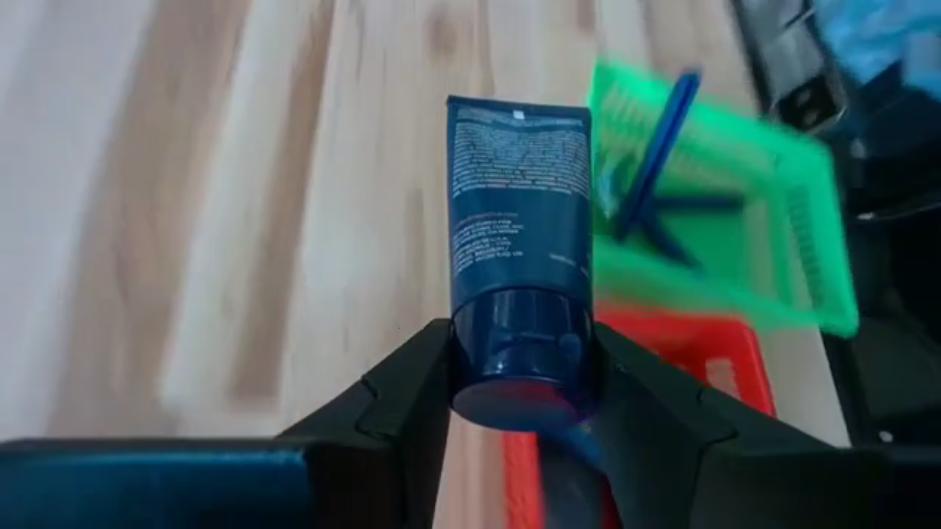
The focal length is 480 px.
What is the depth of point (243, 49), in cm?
25.0
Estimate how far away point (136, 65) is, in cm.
22.8
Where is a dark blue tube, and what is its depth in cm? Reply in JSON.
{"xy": [518, 141], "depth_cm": 12.3}
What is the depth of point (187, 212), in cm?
21.1
